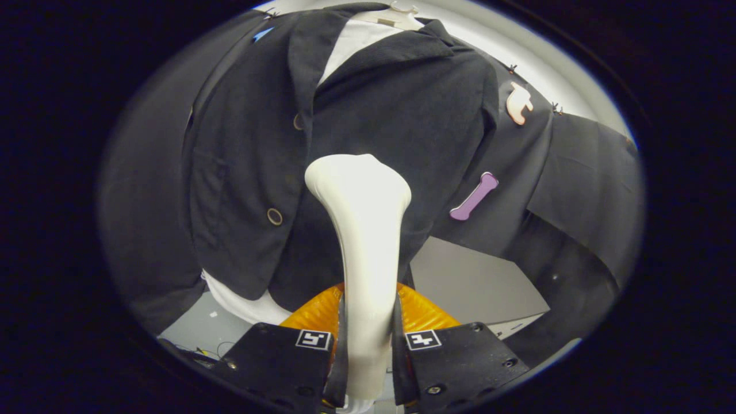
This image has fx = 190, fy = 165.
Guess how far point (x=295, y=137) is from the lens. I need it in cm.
17.0

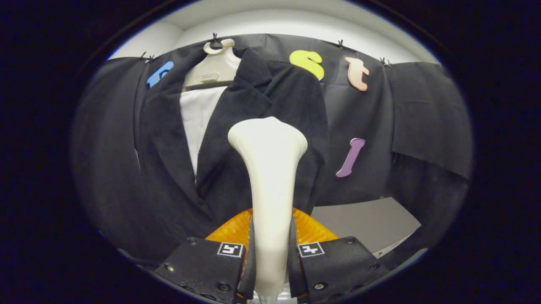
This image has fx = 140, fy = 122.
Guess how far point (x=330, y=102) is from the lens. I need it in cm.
64.2

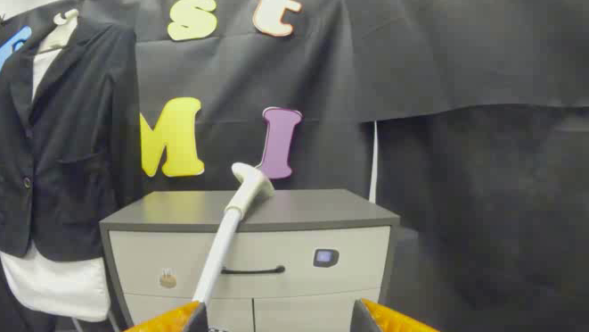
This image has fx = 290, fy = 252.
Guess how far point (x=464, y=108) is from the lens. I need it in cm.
68.1

